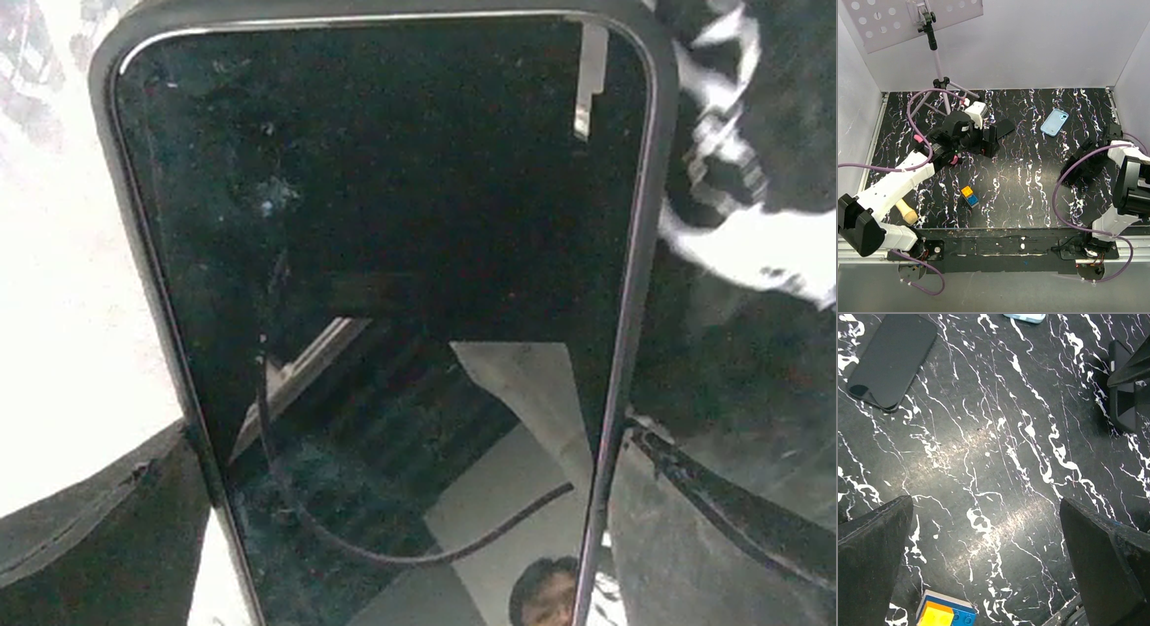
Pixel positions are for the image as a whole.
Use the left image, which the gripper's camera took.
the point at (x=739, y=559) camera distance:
8.4 cm
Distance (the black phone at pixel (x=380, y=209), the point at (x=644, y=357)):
5.7 cm
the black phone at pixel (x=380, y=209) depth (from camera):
11.1 cm
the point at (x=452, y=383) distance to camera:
12.9 cm
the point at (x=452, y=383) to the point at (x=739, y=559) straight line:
5.6 cm
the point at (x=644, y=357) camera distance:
13.7 cm
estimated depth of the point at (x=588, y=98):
10.0 cm
